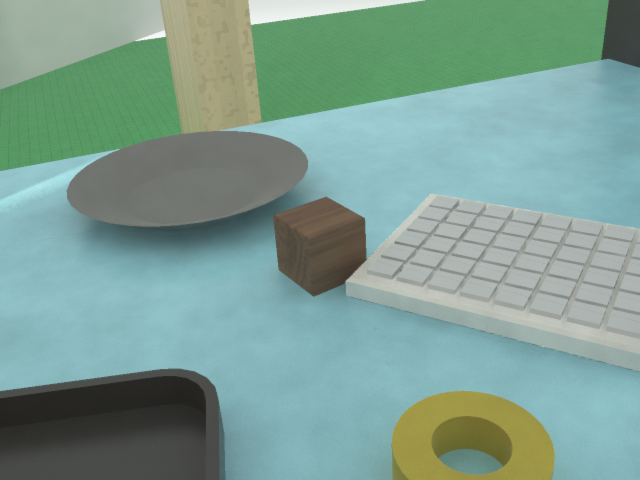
| distance camera to the plate located at 187,180 | 57.5 cm. |
| camera range to the cube located at 319,244 | 40.1 cm. |
| point 78,395 z-depth | 32.5 cm. |
